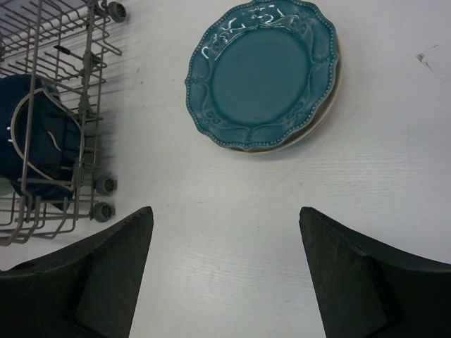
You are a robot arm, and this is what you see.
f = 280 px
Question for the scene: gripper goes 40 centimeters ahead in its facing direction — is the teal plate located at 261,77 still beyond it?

nope

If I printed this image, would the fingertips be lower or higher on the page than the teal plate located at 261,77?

lower

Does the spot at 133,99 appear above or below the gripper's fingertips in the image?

above

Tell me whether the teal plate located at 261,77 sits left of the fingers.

nope

